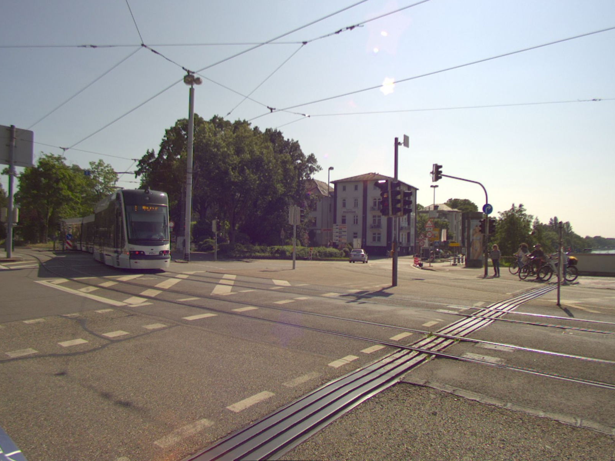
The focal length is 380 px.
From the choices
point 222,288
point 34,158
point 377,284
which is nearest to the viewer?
point 222,288

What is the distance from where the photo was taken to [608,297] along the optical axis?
1200cm

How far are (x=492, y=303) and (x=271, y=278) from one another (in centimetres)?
835

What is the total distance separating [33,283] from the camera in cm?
1278

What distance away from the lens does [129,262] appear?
597 inches

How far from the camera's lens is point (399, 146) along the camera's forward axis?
12.9 metres

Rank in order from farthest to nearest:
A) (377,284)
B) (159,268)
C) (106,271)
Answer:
(106,271), (159,268), (377,284)

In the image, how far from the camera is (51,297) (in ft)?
31.0

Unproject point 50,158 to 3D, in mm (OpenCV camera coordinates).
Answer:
(-44363, -12031, 63799)

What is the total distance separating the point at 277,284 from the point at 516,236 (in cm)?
4325

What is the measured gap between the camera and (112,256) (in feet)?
55.8

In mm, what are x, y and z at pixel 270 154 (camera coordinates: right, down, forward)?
(-4016, -7907, 40891)

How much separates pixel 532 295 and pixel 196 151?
31913 mm

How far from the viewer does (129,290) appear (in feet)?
36.0

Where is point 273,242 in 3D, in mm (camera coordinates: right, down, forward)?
(-4753, 1564, 53031)

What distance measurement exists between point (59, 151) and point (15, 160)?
11.1 meters

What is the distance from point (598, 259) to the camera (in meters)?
21.0

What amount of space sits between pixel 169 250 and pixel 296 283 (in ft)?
19.3

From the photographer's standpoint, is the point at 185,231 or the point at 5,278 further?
the point at 185,231

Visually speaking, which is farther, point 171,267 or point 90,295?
point 171,267

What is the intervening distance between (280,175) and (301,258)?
12364 millimetres

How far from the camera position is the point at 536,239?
47.9 metres

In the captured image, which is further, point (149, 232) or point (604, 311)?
point (149, 232)
